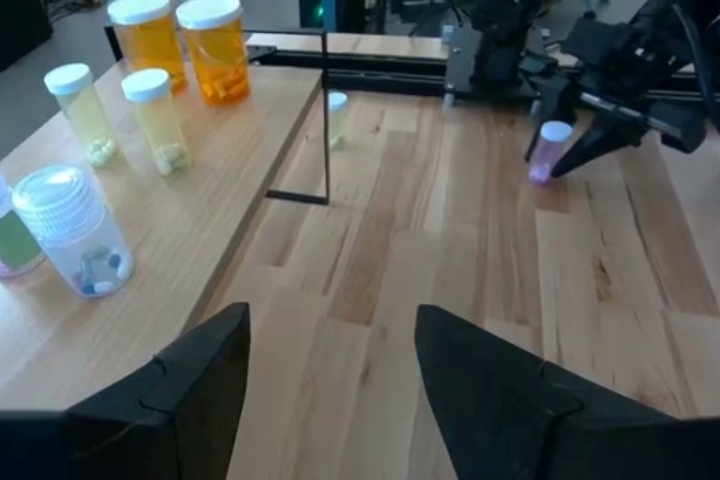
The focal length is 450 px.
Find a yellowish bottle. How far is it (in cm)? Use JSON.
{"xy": [143, 85], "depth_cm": 24.8}
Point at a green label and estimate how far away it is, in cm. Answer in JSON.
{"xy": [6, 235], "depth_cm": 22.0}
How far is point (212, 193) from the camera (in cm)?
27.2
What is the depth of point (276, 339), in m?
0.368
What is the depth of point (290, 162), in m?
0.523
